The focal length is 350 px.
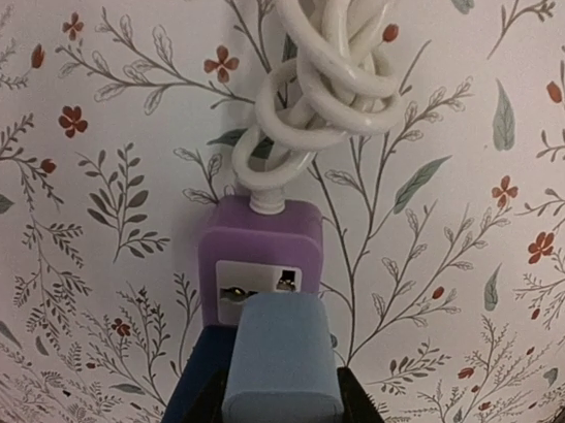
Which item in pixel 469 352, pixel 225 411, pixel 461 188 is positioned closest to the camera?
pixel 225 411

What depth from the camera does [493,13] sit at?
11.3cm

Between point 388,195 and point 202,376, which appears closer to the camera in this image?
point 202,376

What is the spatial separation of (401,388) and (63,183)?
0.237 metres

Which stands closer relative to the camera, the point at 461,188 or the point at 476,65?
the point at 476,65

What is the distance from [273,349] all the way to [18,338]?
0.880 ft

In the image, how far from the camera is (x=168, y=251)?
171mm

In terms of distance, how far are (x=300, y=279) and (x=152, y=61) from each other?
10.9 centimetres

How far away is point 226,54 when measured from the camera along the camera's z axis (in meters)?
0.131

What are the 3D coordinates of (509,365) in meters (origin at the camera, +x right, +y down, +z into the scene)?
(0.157, 0.108, 0.193)

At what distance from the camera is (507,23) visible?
11.4 centimetres

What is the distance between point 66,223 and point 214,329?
103 millimetres

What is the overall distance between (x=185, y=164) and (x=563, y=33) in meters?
0.186

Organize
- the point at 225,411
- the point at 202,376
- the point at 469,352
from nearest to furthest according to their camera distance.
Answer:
the point at 225,411 < the point at 202,376 < the point at 469,352

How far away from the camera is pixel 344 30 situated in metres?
0.090

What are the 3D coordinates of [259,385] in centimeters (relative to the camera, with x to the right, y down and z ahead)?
(-0.5, 3.8, 7.0)

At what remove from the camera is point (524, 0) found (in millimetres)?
108

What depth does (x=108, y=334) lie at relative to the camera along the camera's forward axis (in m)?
0.203

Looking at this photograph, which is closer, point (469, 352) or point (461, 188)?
point (461, 188)

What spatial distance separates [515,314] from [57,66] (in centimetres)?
28.3

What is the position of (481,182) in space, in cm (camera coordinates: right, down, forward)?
(9.2, -1.3, 14.4)

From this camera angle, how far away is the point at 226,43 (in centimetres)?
12.9

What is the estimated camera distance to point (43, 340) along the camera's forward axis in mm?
218
